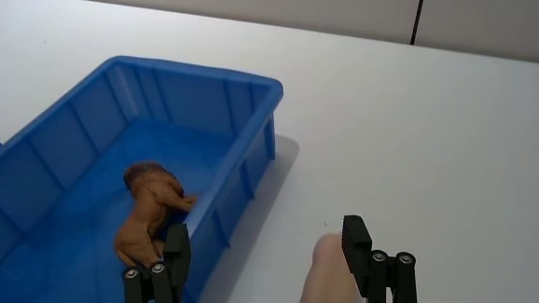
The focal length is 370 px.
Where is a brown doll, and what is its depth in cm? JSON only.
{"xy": [149, 208], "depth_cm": 27.0}
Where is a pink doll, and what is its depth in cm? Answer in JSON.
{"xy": [324, 272], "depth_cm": 20.2}
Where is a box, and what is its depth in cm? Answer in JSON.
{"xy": [239, 86], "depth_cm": 31.1}
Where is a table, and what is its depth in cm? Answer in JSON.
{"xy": [424, 148], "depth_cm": 32.8}
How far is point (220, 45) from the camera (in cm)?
49.5
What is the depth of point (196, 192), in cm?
31.4
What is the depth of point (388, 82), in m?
0.403
